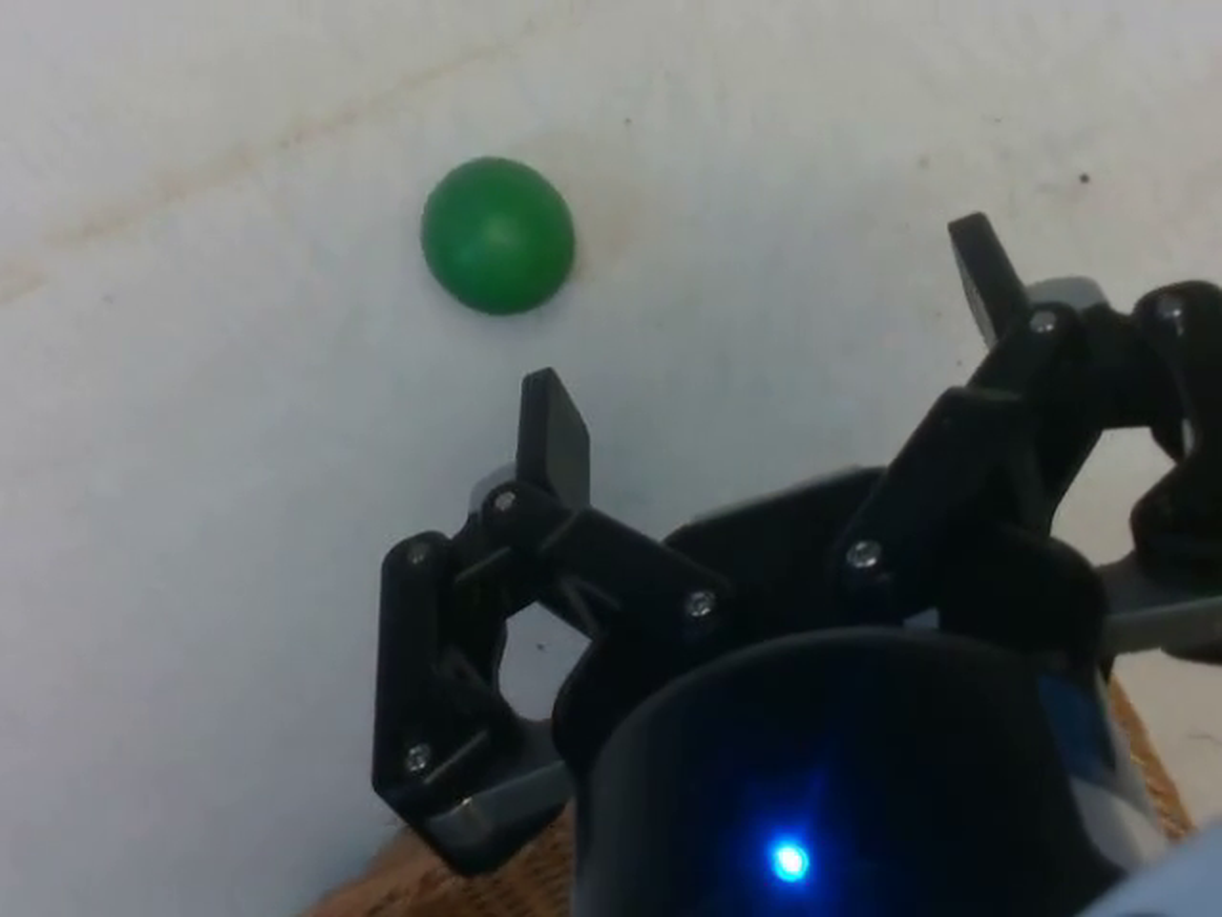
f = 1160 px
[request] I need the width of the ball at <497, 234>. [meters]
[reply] Approximately 0.043 m.
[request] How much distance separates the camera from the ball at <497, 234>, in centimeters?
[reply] Approximately 31.4 cm.
